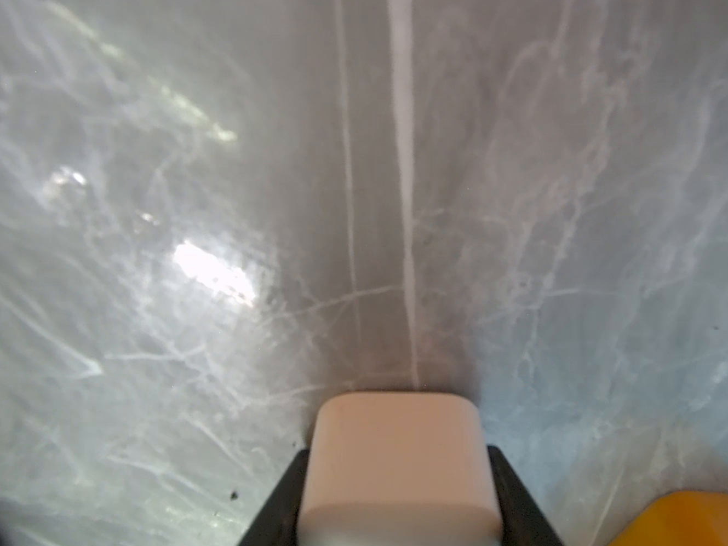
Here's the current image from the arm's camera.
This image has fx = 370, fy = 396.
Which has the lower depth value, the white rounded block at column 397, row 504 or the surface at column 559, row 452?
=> The white rounded block at column 397, row 504
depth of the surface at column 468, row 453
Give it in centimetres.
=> 7 cm
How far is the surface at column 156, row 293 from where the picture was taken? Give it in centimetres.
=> 7 cm
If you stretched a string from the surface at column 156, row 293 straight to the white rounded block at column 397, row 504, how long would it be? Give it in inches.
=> 2 in
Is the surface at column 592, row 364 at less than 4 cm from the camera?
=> No
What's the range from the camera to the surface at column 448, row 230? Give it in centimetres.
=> 7 cm
